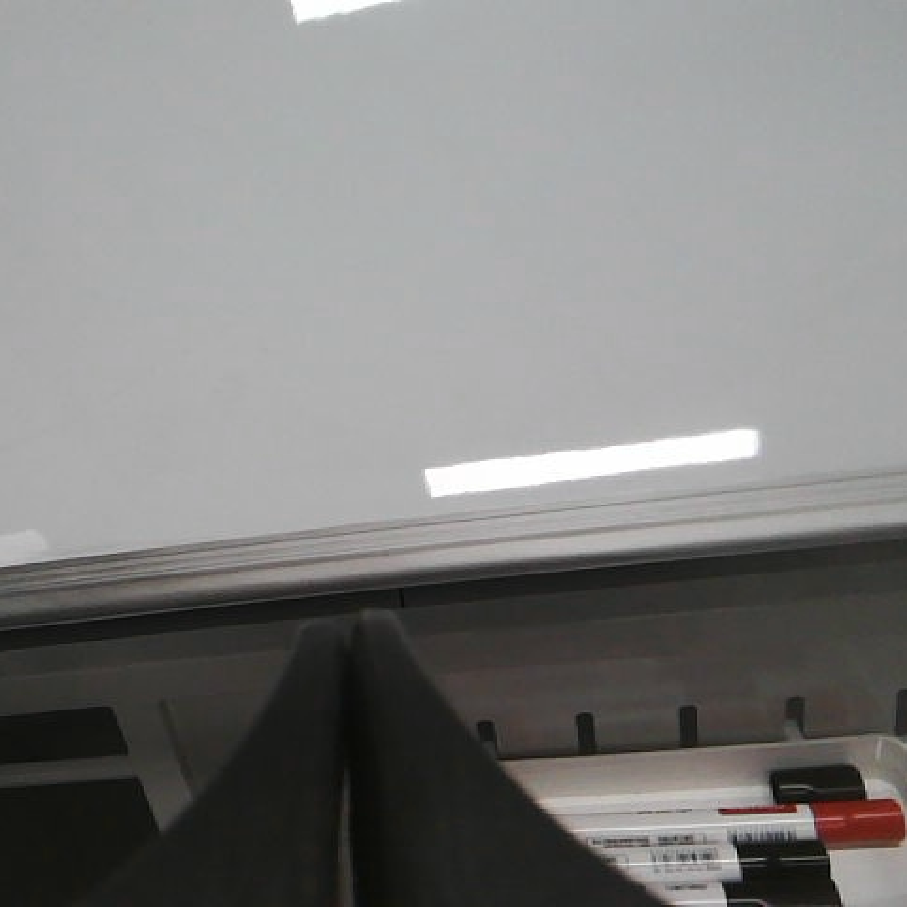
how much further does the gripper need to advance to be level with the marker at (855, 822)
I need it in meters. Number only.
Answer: 0.17
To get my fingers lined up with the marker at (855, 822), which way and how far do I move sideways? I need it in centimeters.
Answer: 19 to the right
